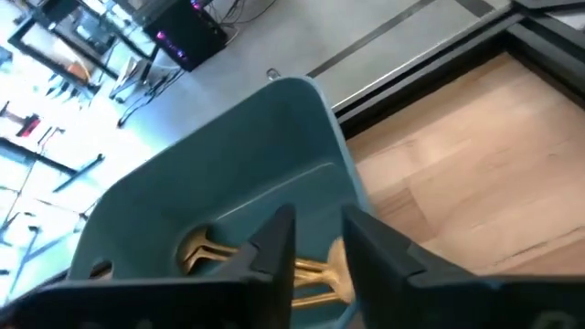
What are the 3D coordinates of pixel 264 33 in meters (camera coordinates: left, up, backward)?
(0.269, 1.050, -2.364)

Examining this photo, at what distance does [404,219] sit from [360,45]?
5.613 ft

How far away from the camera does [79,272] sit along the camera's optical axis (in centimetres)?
20.0

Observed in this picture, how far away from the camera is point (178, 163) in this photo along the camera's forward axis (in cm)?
21.2

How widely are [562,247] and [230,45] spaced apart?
2752mm

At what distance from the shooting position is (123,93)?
323.9cm

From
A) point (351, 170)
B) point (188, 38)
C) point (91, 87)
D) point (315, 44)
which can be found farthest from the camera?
point (91, 87)

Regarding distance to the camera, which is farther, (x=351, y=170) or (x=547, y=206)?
(x=547, y=206)

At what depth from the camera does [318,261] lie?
7.64 inches

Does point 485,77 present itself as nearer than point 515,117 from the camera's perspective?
No

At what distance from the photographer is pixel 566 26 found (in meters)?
0.179

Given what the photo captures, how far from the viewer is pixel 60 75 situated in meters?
3.657

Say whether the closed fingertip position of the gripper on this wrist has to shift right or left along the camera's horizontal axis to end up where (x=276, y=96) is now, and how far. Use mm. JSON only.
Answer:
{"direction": "left", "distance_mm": 24}

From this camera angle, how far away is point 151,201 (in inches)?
9.04

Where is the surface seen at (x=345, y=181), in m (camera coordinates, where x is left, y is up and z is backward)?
(-0.034, -0.012, -0.210)

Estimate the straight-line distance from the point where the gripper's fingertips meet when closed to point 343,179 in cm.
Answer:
10.5

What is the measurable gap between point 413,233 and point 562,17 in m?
0.165

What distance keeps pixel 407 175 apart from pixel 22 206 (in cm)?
375.1

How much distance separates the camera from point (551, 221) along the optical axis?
14.7 cm

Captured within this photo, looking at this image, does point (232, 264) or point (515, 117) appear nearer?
point (232, 264)

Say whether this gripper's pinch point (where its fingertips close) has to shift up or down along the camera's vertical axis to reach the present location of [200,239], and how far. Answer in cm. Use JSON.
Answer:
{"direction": "down", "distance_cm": 4.5}

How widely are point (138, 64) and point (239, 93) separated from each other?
1.729 metres

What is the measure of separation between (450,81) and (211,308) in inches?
8.97

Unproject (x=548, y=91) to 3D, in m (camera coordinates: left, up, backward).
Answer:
(-0.150, 0.044, -0.175)

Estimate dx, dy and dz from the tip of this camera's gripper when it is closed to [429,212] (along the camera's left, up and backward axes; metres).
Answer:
(-0.068, -0.010, -0.068)

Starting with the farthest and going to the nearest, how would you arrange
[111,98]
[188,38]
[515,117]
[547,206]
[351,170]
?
[111,98]
[188,38]
[515,117]
[547,206]
[351,170]

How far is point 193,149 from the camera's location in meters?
0.206
